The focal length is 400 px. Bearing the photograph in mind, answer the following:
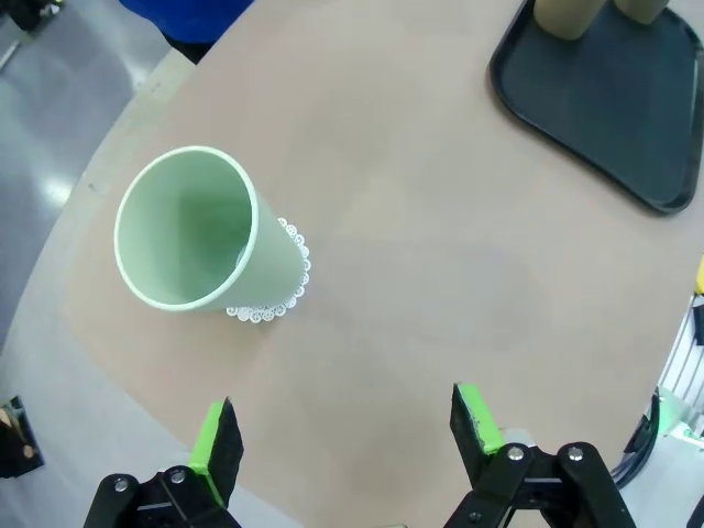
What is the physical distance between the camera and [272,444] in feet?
1.05

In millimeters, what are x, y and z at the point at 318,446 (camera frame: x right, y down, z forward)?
(-28, 153, 318)

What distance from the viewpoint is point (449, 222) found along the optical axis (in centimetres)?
33.7

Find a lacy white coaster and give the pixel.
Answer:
(300,265)

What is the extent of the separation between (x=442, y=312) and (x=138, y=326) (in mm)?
286

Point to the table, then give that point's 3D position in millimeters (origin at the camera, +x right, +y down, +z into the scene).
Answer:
(439, 275), at (75, 7, 331)

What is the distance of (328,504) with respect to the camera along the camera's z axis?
0.31m

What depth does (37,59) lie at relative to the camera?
5.224 ft

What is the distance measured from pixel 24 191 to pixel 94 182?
505mm

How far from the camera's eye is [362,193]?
13.70 inches

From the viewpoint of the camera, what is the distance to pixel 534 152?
1.118 ft

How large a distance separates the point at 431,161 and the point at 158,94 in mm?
1531

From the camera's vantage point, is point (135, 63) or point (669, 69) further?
point (135, 63)

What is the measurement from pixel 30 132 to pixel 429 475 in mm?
2273

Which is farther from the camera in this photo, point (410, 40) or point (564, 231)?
point (410, 40)

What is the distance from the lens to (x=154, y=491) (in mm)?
82

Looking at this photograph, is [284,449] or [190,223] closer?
[190,223]

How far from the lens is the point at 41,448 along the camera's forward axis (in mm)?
1244

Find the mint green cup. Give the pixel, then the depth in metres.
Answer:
[191,237], 0.267 metres

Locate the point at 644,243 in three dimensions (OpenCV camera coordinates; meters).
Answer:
(0.289, -0.023, 0.317)
